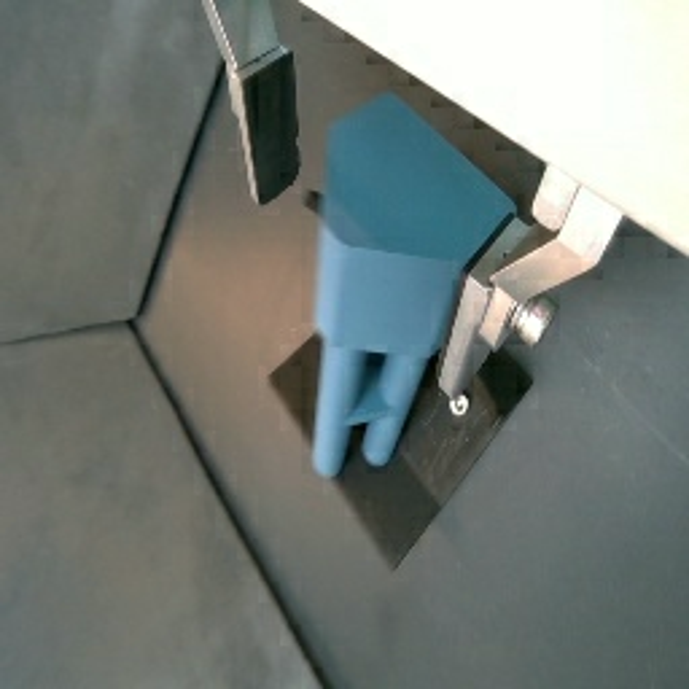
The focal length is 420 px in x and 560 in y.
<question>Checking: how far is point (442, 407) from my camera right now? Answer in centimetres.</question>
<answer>roughly 24.6 cm</answer>
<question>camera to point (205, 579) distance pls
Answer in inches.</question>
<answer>roughly 13.2 in</answer>
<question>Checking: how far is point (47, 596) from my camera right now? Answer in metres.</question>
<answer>roughly 0.334 m</answer>
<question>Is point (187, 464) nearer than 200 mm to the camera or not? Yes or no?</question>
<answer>no</answer>
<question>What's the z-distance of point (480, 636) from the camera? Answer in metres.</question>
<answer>roughly 0.249 m</answer>
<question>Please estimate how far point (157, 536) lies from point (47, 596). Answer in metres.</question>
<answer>roughly 0.090 m</answer>
